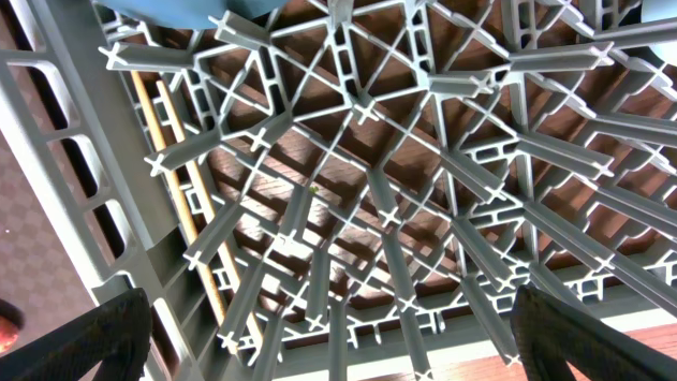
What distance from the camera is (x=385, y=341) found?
28.6 cm

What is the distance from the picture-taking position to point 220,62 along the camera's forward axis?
22.9 centimetres

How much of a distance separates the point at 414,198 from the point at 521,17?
13.3cm

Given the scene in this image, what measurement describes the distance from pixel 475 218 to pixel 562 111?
9.4 cm

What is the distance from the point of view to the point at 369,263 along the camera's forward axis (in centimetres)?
27.5

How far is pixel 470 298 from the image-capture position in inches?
9.99

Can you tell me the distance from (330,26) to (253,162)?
4.02 inches

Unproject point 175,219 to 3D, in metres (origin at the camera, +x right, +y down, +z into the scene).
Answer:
(-0.115, 0.020, 0.243)

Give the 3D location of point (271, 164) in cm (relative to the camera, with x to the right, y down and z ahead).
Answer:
(-4.8, -1.9, 25.3)

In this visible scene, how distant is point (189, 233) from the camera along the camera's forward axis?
0.794 feet

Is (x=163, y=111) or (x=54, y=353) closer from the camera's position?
(x=54, y=353)

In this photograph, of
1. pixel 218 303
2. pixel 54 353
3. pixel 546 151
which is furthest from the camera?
pixel 218 303

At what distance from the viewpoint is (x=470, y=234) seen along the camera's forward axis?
0.229 meters

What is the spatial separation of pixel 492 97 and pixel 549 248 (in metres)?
0.125

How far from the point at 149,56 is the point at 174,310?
159mm

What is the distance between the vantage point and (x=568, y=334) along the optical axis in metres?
0.070

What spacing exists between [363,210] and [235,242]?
10.3cm

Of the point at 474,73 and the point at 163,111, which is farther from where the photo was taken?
the point at 163,111

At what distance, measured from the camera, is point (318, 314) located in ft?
0.645

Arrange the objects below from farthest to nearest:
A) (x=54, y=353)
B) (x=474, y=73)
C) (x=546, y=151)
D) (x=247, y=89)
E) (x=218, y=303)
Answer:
(x=218, y=303)
(x=247, y=89)
(x=546, y=151)
(x=474, y=73)
(x=54, y=353)

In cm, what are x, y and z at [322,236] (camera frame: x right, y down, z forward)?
(-1.3, 3.6, 27.1)

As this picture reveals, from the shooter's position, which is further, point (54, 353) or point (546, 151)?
point (546, 151)

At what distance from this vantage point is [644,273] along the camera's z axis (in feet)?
0.726
